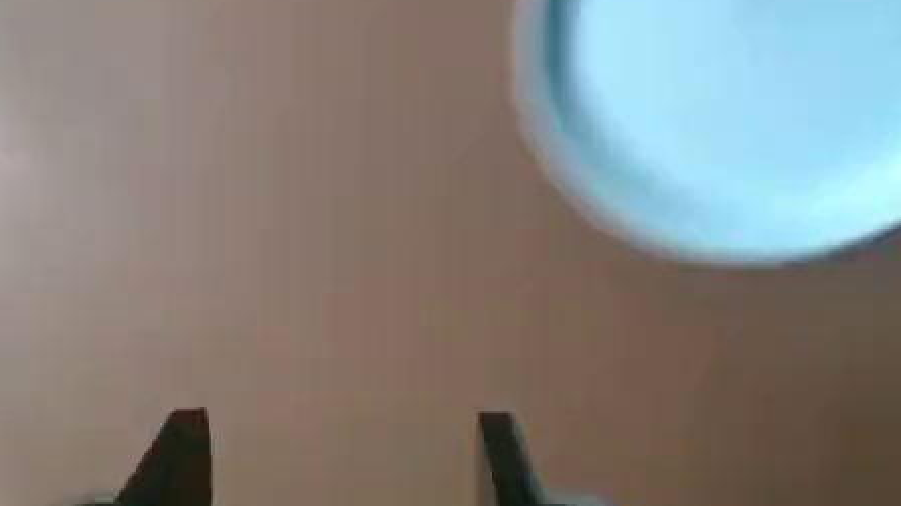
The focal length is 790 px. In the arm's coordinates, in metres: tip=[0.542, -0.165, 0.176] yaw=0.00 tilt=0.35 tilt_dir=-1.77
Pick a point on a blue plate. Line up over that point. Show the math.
Blue plate: at (776, 13)
Where the gripper would land: (399, 109)
Offset right in the picture ≈ 0.139 m
Offset up in the picture ≈ 0.041 m
Picture right, in the arm's axes = (cos(yaw), sin(yaw)) = (cos(0.00), sin(0.00)) = (1.000, 0.000)
Picture up, in the arm's axes = (-sin(yaw), cos(yaw)) = (0.000, 1.000)
Move = offset right × picture right + offset up × picture up = 0.139 × (1.000, 0.000) + 0.041 × (0.000, 1.000) = (0.139, 0.041) m
New position = tip + move = (0.542, -0.165) + (0.139, 0.041) = (0.681, -0.124) m
Distance to move = √(0.139² + 0.041²) = 0.145 m
Already lined up (within 0.02 m)? 0.145 ≥ 0.02, so no
